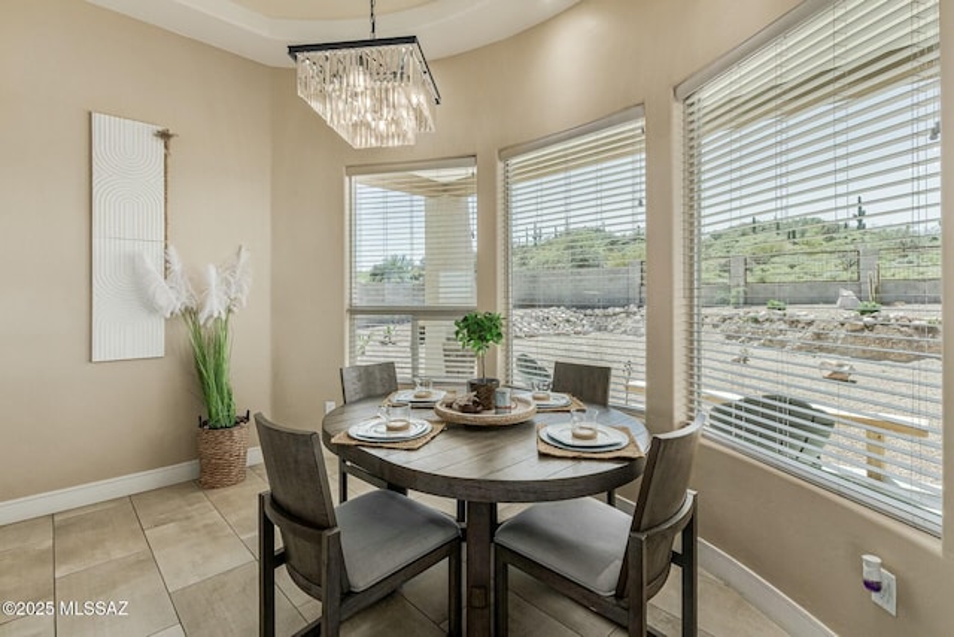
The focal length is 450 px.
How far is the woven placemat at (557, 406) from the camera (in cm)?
227.7
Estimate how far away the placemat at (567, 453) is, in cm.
163.4
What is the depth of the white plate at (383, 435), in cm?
184.0
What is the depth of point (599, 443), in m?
1.75
